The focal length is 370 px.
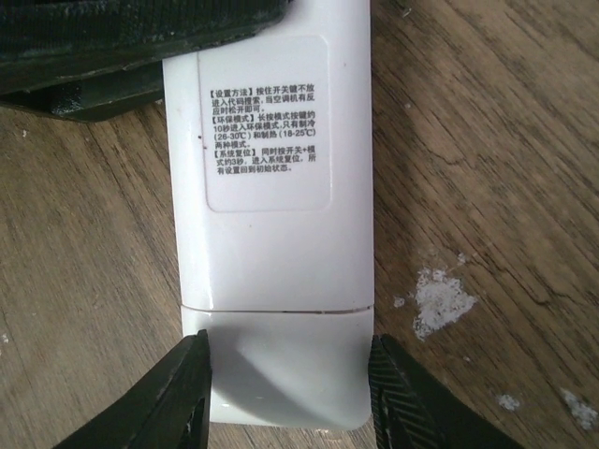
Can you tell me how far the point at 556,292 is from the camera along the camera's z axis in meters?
0.097

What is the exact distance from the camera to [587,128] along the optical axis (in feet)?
0.314

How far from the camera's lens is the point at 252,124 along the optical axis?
0.088m

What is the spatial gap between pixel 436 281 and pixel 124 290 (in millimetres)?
115

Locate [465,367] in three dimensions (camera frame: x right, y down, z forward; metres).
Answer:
(0.048, 0.041, 0.104)

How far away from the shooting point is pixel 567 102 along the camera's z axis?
0.097m

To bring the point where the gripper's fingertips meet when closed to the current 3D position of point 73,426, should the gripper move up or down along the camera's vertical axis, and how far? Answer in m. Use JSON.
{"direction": "down", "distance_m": 0.049}

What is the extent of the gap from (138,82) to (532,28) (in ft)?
0.369

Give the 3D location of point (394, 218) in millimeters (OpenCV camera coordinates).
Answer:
(29, -2, 111)

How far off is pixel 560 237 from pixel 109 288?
15.5 cm

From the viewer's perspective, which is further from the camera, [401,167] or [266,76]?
[401,167]

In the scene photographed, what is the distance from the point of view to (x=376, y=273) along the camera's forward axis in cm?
11.2

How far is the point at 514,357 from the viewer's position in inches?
3.93

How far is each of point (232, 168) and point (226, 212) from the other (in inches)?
0.43

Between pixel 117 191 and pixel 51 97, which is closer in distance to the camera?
pixel 51 97

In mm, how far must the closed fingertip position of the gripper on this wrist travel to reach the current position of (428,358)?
39

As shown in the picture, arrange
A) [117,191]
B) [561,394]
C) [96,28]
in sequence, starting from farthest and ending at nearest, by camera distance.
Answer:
1. [117,191]
2. [561,394]
3. [96,28]

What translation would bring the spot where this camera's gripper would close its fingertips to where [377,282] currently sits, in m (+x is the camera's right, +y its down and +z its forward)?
(0.023, -0.016, 0.017)

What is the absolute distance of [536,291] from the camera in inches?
3.88

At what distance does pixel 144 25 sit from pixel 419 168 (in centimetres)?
8.0

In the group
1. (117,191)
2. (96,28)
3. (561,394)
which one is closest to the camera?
(96,28)

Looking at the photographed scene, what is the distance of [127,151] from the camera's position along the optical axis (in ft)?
0.472

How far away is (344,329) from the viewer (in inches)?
3.59

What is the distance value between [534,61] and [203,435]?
13.1 cm

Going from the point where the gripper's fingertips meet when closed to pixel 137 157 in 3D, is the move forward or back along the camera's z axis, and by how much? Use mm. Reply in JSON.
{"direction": "forward", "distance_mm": 47}

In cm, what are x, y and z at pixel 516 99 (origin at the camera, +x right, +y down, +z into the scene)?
(6.1, -3.5, 10.1)
